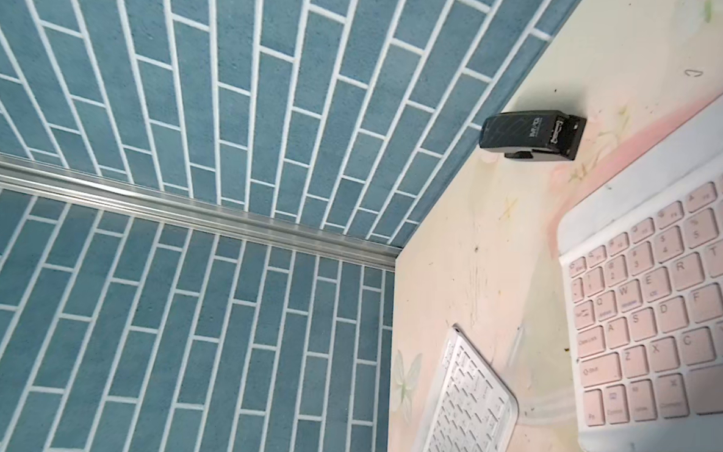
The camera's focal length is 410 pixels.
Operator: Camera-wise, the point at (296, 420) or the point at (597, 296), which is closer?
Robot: The point at (597, 296) is in front.
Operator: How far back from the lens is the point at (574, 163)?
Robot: Maybe 30.0 centimetres.
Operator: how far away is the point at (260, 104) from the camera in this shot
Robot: Close to 51.8 centimetres.
